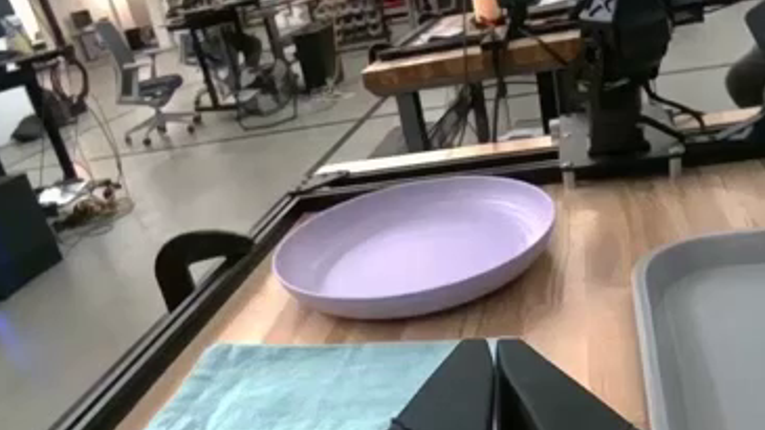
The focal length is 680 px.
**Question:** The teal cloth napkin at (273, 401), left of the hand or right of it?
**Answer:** left

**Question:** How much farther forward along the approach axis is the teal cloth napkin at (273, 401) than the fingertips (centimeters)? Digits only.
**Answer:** 29.5

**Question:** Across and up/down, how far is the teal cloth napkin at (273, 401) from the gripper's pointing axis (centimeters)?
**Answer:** left 12.1 / down 18.9

